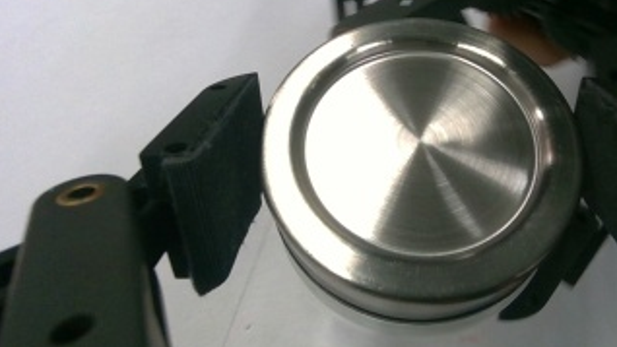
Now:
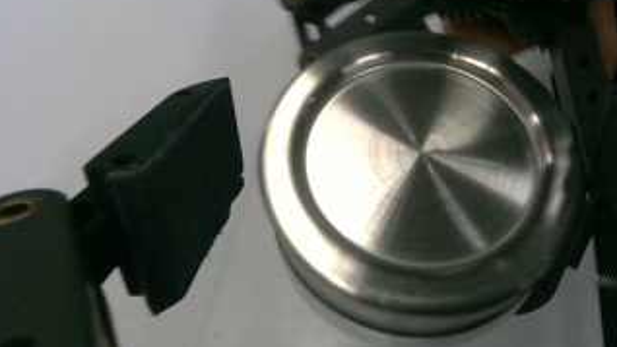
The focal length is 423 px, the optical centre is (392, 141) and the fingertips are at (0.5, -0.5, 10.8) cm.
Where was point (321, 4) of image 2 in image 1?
out of view
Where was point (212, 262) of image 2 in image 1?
[247, 250]
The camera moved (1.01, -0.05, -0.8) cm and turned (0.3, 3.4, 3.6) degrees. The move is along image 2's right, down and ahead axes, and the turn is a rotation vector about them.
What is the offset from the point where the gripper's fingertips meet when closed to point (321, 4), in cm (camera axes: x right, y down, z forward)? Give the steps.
Same point in image 1: out of view, so can't triangulate
Estimated depth ≈ 15.3 cm
Right of the camera = (x - centre x) * depth / focal length = (321 - 392) * 15.3 / 423 = -2.6 cm
Down from the camera = (y - centre y) * depth / focal length = (4 - 141) * 15.3 / 423 = -5.0 cm
From the fingertips = (right, down, depth) - fingertips = (-2.6, -5.0, 15.3) - (0.5, -0.5, 10.8) = (-3.1, -4.5, 4.5) cm
Between the fingers? no
